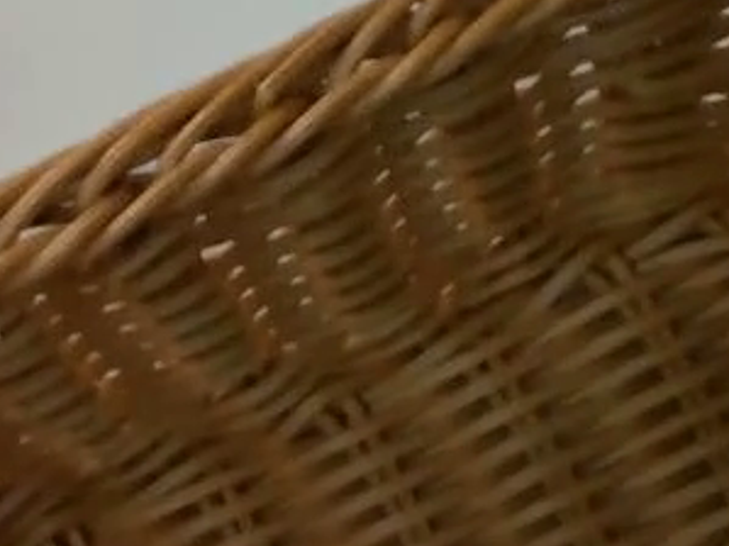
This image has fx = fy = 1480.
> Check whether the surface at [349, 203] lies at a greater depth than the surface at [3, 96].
Nope.
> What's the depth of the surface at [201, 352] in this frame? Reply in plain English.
Roughly 22.8 cm.
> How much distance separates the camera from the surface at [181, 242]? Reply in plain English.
The surface at [181, 242] sits about 20.7 cm away.
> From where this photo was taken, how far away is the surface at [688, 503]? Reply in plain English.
23.0 cm or so.
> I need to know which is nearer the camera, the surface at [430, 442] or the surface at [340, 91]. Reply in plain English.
Looks like the surface at [340, 91].
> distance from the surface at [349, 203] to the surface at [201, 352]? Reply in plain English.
I'd say 3.4 cm.
